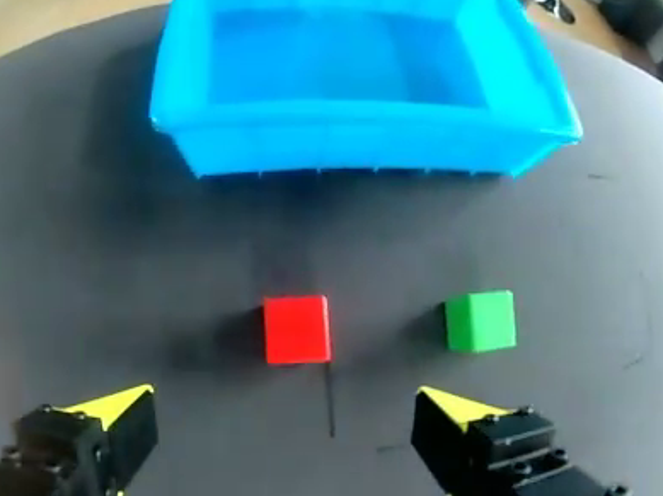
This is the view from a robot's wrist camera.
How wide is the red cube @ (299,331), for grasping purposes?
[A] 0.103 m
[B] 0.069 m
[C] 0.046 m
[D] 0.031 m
[D] 0.031 m
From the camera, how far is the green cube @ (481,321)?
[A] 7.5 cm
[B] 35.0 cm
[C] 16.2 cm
[C] 16.2 cm
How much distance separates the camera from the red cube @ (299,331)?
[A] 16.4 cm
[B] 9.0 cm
[A] 16.4 cm
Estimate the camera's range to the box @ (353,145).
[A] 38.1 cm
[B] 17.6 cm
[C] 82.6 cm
[B] 17.6 cm
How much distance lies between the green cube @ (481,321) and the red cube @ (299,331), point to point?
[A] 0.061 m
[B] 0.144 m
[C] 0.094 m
[C] 0.094 m
